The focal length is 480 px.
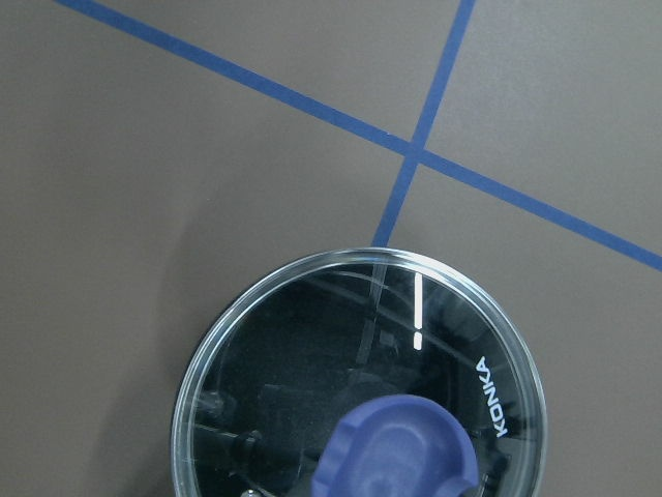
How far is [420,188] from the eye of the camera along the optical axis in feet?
1.057

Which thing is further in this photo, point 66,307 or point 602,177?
point 602,177

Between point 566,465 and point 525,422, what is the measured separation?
0.135 meters

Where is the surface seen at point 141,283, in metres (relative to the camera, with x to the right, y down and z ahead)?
(-0.117, 0.020, 0.295)

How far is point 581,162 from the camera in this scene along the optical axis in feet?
1.113

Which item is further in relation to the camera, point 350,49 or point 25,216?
point 350,49

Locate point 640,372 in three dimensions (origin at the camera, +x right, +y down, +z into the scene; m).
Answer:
(0.222, 0.087, 0.343)

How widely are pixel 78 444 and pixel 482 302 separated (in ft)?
0.816

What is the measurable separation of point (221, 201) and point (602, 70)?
11.19 inches

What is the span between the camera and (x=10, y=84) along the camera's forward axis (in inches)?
11.28

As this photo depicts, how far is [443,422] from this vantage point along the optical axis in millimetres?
177

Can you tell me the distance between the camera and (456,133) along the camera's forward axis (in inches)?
12.85

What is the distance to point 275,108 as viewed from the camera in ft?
1.015

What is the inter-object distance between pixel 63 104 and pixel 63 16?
0.179ft

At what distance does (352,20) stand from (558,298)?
236 mm

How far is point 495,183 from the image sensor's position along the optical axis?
1.082 ft

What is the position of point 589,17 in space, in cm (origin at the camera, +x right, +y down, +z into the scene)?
(18.5, -16.8, 34.3)

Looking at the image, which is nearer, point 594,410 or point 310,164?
point 310,164

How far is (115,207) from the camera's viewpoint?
0.965 ft

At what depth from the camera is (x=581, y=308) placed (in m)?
0.337

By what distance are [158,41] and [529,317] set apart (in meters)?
0.303
